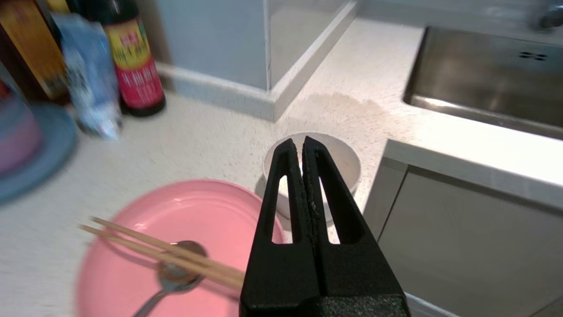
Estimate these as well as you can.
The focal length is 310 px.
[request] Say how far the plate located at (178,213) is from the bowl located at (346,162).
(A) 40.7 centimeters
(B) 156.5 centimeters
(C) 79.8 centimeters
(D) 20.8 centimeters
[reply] D
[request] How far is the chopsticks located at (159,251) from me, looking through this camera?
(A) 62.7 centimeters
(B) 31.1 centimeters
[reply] B
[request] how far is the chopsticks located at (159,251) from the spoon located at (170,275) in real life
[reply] 2.7 centimeters
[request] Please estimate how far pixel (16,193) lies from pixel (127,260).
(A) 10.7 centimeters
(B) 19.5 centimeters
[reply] B
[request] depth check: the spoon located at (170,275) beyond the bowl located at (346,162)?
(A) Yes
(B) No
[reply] B
